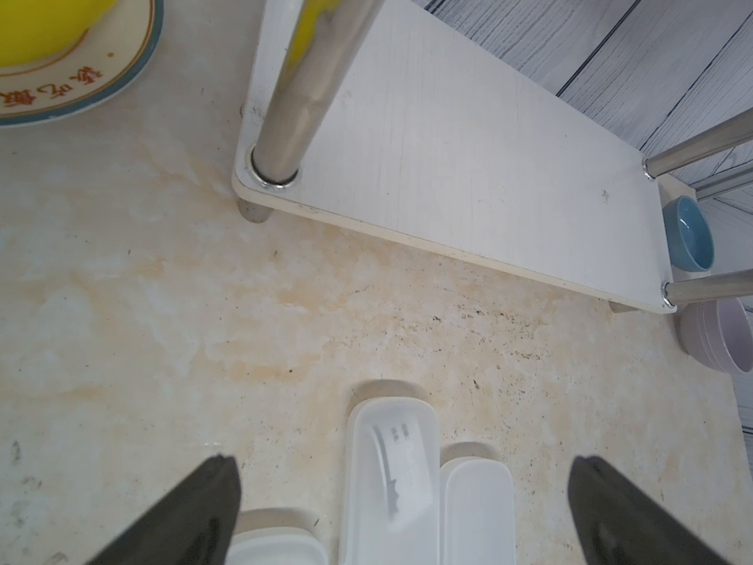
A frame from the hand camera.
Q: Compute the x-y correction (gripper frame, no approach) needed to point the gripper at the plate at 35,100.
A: 19.7 cm to the left, then 7.4 cm up
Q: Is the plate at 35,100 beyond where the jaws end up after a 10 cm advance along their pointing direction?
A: yes
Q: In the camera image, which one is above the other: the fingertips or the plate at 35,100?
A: the plate at 35,100
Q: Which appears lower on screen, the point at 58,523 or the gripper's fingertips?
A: the point at 58,523
